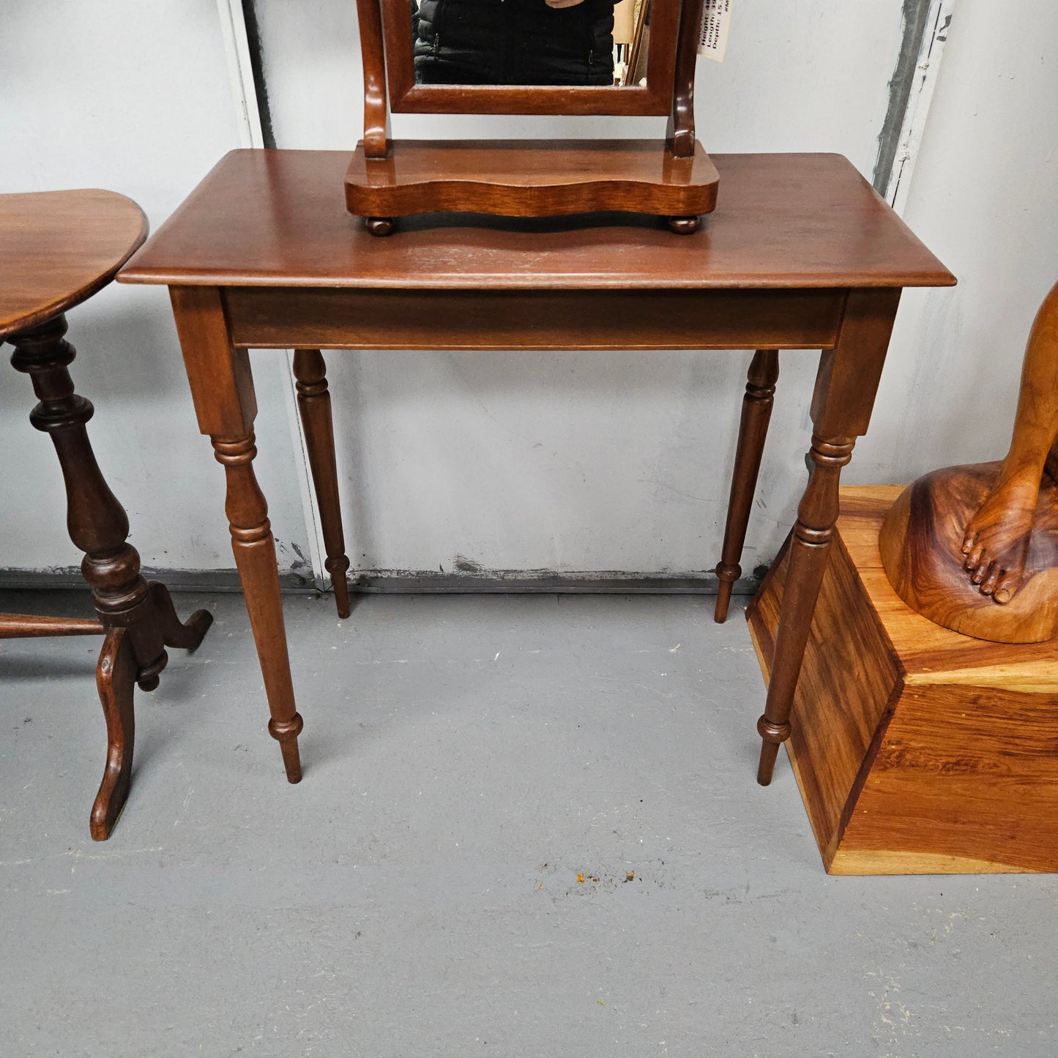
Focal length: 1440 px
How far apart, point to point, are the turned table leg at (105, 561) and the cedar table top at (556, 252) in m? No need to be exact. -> 0.7
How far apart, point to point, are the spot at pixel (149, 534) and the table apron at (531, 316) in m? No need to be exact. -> 0.9
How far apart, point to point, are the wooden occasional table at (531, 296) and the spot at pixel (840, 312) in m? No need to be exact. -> 0.3
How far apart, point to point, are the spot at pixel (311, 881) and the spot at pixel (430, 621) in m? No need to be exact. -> 0.5
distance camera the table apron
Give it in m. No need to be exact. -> 1.5
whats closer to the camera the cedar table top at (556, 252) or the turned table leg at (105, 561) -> cedar table top
